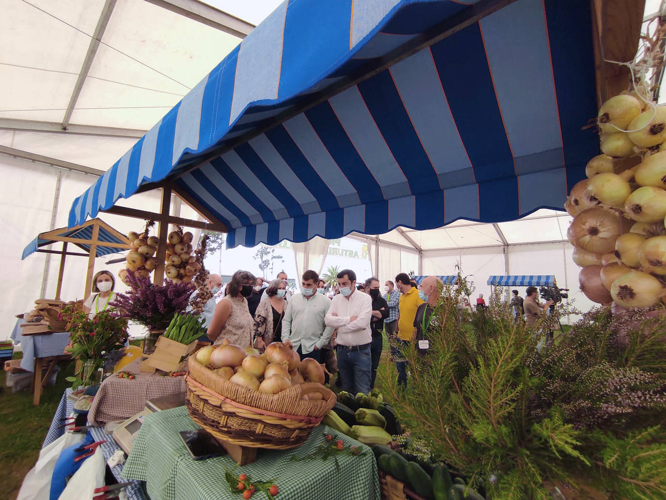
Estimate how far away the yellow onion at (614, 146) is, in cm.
86.4
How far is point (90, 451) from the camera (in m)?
1.571
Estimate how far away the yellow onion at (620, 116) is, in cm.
84.1
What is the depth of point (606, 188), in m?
0.850
